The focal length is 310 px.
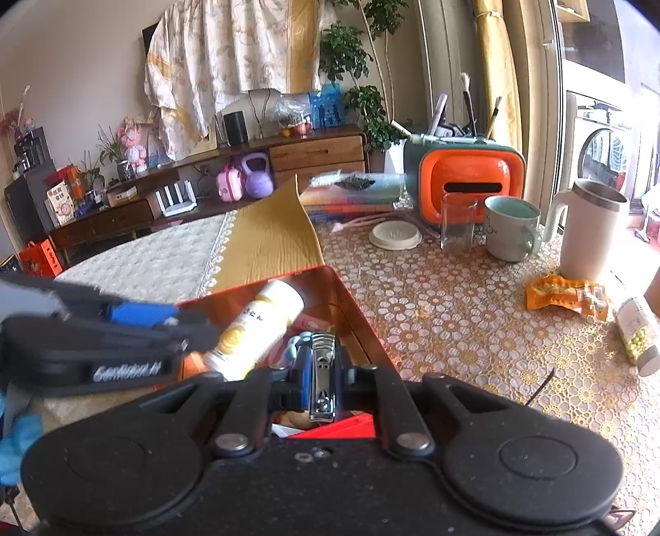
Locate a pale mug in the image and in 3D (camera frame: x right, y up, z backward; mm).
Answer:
(508, 233), at (247, 65, -355)

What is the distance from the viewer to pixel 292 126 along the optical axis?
1585mm

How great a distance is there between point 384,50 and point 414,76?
0.226 m

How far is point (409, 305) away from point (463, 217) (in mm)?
163

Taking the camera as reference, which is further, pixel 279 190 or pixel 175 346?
pixel 279 190

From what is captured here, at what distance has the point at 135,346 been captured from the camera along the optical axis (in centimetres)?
11.2

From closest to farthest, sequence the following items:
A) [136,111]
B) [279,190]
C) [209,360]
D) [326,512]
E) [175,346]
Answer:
1. [326,512]
2. [175,346]
3. [209,360]
4. [279,190]
5. [136,111]

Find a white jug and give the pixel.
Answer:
(588, 231)

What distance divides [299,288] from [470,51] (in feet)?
5.206

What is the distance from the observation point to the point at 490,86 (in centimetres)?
104.2

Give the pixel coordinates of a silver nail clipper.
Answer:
[323,379]

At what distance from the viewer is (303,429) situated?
0.209 meters

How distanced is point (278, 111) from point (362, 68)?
53.3 cm

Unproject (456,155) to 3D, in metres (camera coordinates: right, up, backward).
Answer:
(0.194, 0.185, -0.397)

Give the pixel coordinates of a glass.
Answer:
(458,219)

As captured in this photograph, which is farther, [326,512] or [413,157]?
[413,157]

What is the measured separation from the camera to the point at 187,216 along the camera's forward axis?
175.3 centimetres

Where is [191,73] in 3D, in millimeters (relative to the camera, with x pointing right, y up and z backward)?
(-802, 1256, -1412)

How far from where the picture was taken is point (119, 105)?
5.096 feet

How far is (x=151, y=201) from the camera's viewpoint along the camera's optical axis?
1.712 meters

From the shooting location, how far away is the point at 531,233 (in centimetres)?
32.7
